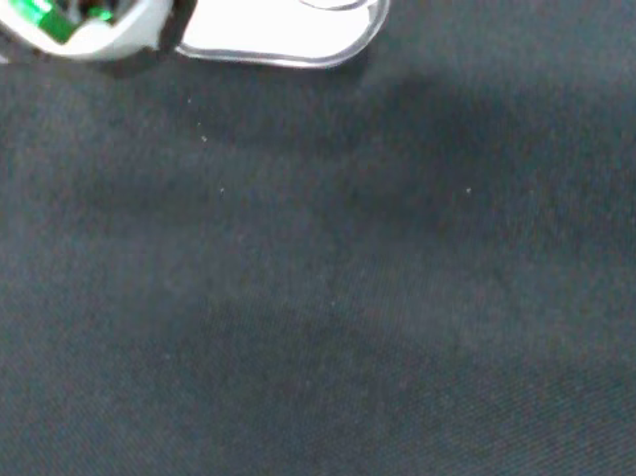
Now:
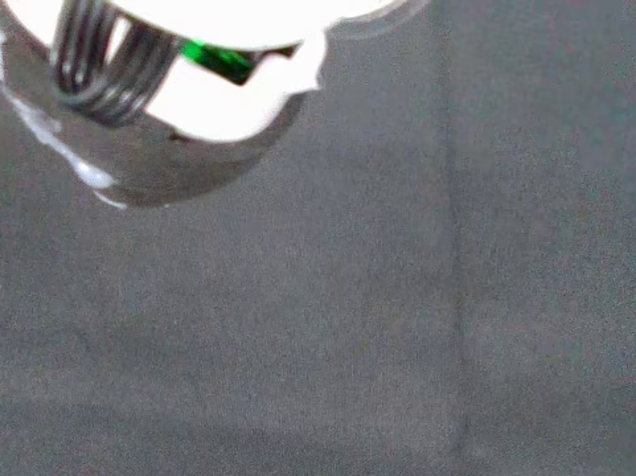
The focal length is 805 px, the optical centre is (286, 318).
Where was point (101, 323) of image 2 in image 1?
[353, 191]
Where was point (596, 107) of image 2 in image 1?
out of view
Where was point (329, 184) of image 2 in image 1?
out of view
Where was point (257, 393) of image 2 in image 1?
[623, 307]
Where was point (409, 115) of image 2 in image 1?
out of view
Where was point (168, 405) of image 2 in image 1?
[461, 318]
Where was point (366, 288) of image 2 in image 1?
out of view
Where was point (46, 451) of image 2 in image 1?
[261, 377]
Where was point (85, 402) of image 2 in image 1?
[324, 306]
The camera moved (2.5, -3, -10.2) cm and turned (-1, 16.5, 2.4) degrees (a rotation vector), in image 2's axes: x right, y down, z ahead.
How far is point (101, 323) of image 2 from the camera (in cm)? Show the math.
Match in image 1: (353, 191)
Lens distortion: small
Without the rotation = (353, 191) rotated by (1, -16.5, -2.4) degrees = (113, 176)
Parallax in y = 176 − 323 = -147 px
Pixels from centre = 176 − 318 = -142 px
Depth = (focal length × move down − pixels from centre × move ahead) / parallax = (805 × (-3) − (-142) × (-10.2)) / (-147) = (-2415 − 1448.4) / (-147) = -3863.4 / (-147) = 26.3 cm
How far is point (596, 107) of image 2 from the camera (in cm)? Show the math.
Match in image 1: out of view, so can't triangulate
Depth by eye ≈ 34.1 cm
